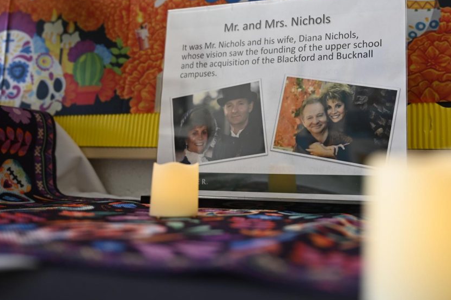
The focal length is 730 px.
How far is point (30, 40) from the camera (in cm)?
116.6
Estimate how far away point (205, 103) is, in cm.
91.3
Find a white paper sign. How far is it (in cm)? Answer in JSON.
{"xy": [287, 84], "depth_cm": 88.2}
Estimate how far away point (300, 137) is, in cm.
86.1
